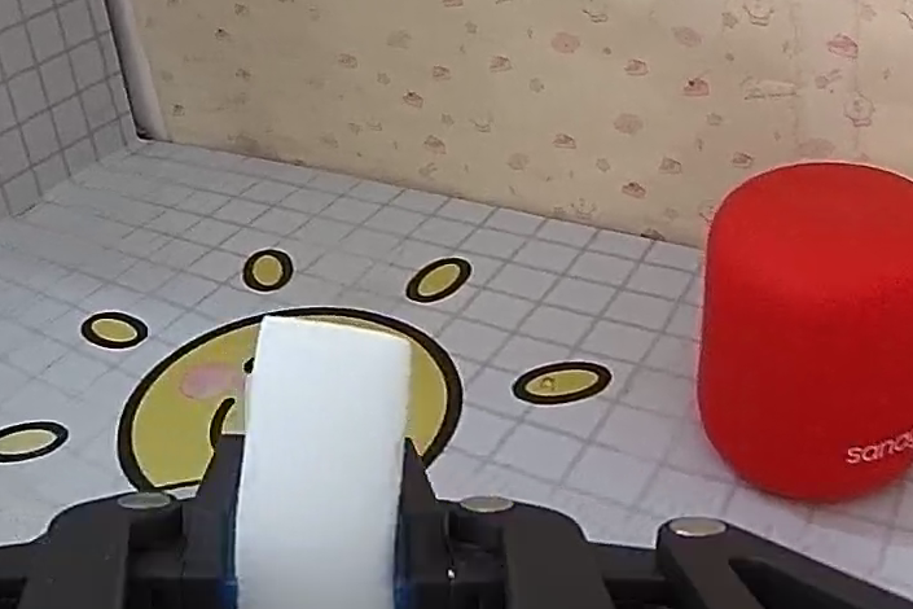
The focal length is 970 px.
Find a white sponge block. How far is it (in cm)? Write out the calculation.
Location: (316, 515)
Opposite edges: (236, 516), (395, 525)
Apparent span = √((395 - 236)² + (525 - 516)²) = 159 px
Actual span ≈ 1.8 cm
Distance from the camera = focal length · actual span / apparent span = 970 · 1.8 / 159 = 11.0 cm
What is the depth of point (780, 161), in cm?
34.3
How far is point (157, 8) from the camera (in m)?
0.520
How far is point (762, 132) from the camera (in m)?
0.343
